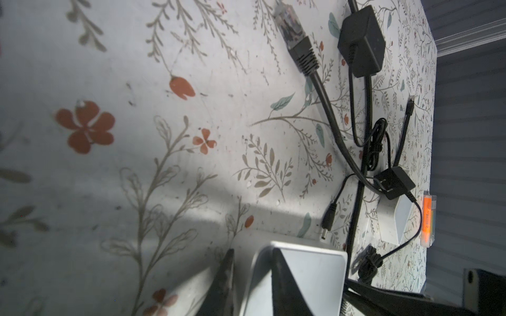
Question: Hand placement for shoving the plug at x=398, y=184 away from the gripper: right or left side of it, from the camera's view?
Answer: left

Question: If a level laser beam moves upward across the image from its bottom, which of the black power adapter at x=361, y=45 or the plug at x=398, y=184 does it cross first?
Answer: the plug

